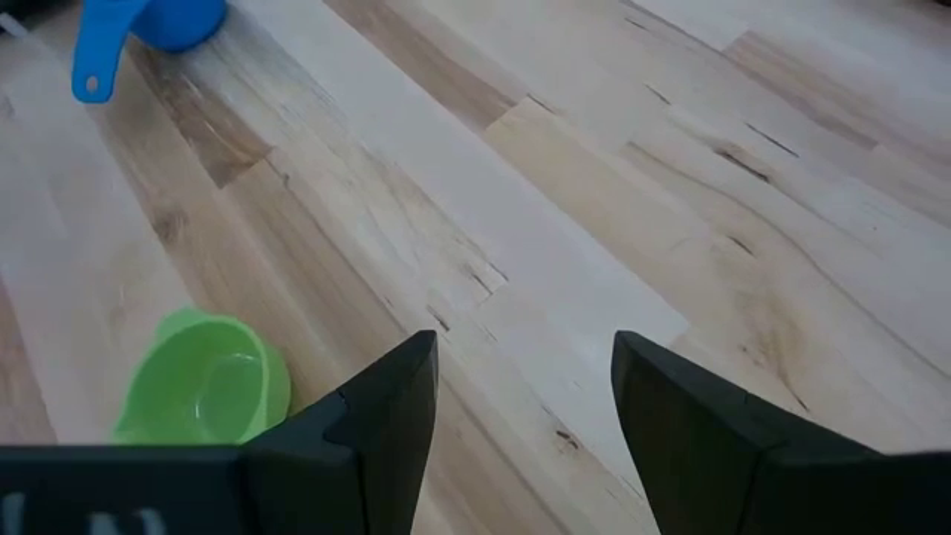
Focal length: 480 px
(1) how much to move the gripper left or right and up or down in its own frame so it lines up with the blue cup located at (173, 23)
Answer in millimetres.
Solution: 223 millimetres to the left, then 101 millimetres up.
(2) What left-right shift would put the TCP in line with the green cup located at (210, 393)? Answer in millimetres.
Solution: 140 millimetres to the left.
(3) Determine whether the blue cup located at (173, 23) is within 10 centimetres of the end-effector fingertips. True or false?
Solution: False.
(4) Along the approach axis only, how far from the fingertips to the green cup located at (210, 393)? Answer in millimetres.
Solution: Around 97 millimetres.
